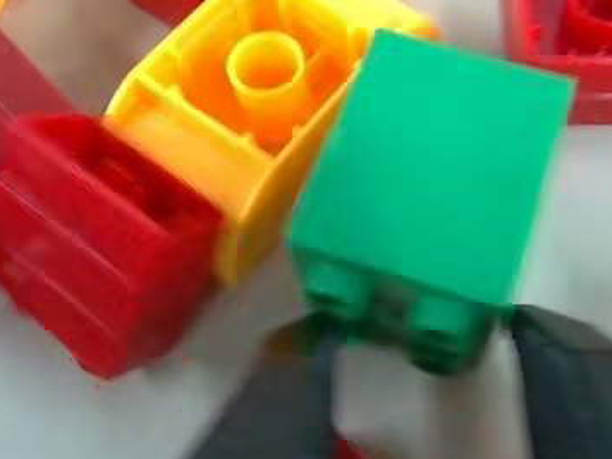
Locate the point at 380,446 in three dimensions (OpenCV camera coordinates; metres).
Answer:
(0.012, 0.034, 0.104)

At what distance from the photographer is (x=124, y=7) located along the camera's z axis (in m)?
0.15

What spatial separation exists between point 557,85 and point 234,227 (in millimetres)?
52

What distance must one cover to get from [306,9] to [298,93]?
15mm

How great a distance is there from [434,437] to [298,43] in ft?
0.22

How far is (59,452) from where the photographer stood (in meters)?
0.12

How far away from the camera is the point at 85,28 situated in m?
0.15

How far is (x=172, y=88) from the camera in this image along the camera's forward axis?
0.11 meters

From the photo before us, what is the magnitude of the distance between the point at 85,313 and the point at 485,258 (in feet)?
0.19

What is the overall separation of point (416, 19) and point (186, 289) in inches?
2.28

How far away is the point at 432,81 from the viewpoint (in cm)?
9.9

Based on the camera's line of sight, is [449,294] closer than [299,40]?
Yes

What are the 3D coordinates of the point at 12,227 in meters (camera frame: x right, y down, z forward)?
(-0.042, 0.000, 0.105)

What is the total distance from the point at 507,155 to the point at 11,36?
107 millimetres

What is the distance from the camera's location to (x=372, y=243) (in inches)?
3.53

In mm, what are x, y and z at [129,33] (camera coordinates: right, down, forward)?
(-35, -39, 145)

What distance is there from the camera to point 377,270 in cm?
8.9

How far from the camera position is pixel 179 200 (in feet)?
0.34

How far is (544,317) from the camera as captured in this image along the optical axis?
8.9cm
